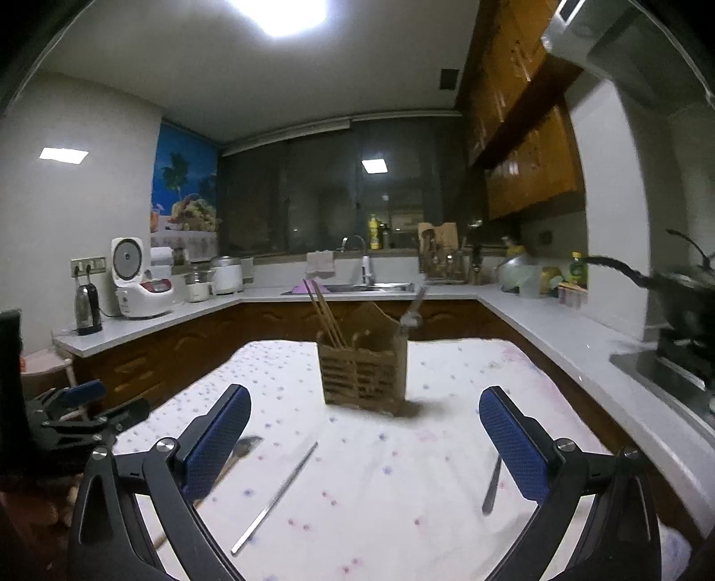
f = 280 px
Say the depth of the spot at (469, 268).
about 1751 millimetres
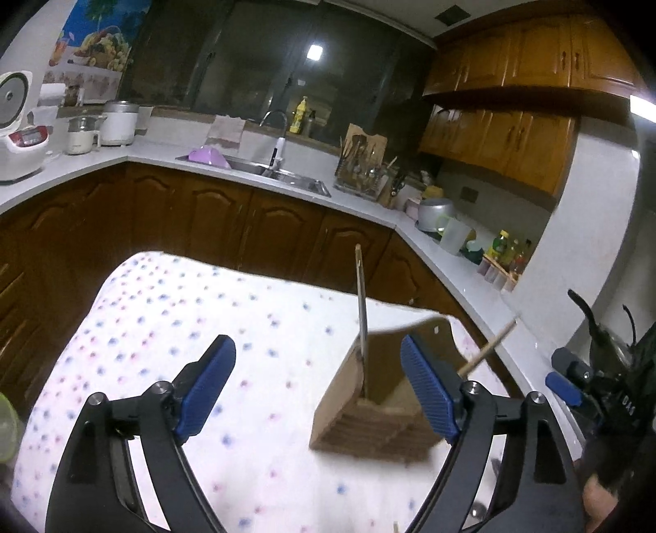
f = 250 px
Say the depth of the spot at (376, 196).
about 1548 millimetres
